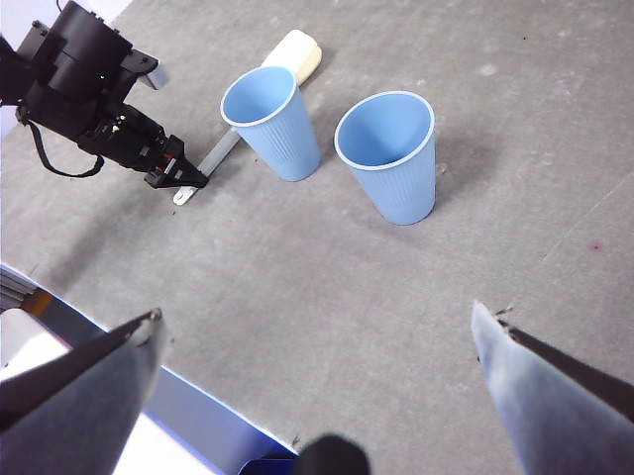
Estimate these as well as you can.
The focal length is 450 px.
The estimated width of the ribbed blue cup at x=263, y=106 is 7.1 cm.
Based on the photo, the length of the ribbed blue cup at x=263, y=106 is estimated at 12.1 cm.
